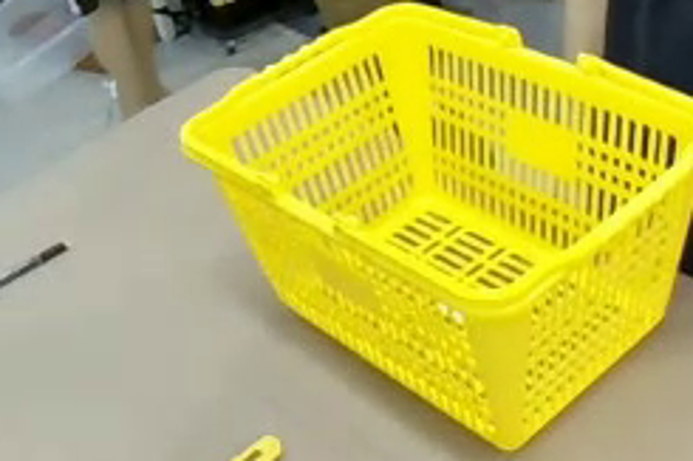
The basket at (465, 202) — how wide is it in reality? I need it in cm. Format: JSON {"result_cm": 37.0}
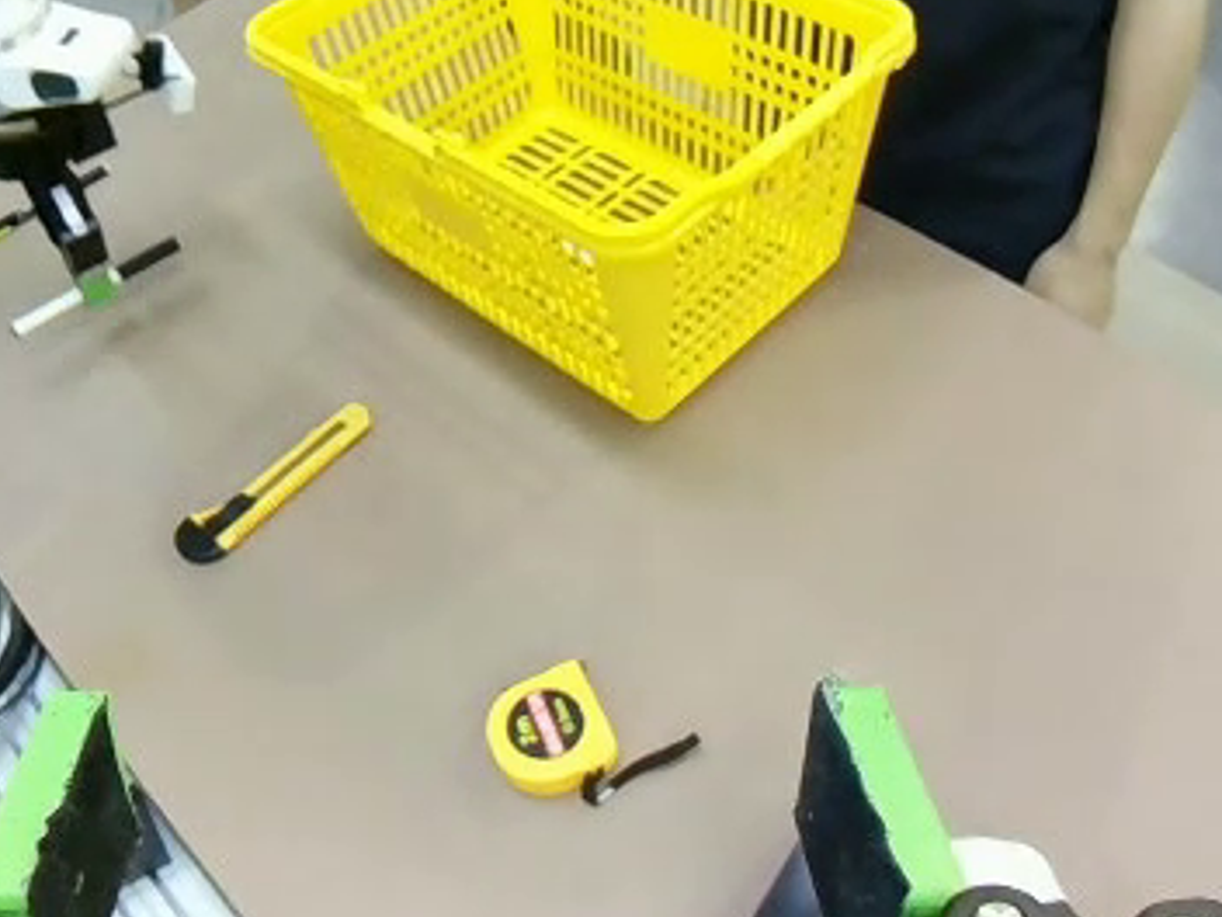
The small round yellow tape measure — how wide is it in reality? I need it in cm. Format: JSON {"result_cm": 5.8}
